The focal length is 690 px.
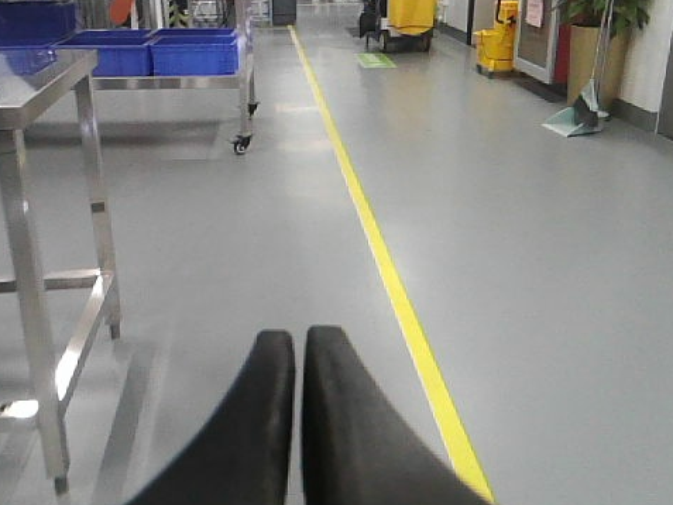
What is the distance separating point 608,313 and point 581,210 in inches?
32.40

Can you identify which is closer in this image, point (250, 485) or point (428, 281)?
point (250, 485)

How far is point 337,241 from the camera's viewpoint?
97.80 inches

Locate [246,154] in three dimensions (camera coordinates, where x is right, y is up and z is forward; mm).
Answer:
(-447, 488, 3437)

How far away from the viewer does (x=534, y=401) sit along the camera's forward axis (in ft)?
5.50

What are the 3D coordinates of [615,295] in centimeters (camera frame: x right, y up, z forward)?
(83.0, -12.5, 214.8)

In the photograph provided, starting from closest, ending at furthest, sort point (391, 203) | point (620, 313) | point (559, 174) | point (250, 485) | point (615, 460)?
point (250, 485) → point (615, 460) → point (620, 313) → point (391, 203) → point (559, 174)

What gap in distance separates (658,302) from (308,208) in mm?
1277

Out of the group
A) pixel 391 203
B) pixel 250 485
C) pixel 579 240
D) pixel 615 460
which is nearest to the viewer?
pixel 250 485

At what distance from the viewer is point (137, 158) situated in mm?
3352

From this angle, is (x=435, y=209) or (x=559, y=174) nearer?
(x=435, y=209)

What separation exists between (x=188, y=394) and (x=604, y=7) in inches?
123.99

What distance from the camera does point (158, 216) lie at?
2682mm

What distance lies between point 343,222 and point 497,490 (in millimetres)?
1388

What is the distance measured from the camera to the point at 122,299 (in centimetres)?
208.5

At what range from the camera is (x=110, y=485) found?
4.621 ft

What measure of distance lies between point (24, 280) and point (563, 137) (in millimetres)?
3144

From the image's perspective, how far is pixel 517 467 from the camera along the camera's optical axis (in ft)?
4.84

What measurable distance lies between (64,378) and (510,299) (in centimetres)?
127.1

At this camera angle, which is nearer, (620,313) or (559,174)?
(620,313)

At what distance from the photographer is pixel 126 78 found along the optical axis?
3.29 meters

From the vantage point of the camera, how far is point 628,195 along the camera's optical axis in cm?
293.1

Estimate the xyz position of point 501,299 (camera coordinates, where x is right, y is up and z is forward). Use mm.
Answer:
(488, -138, 2111)
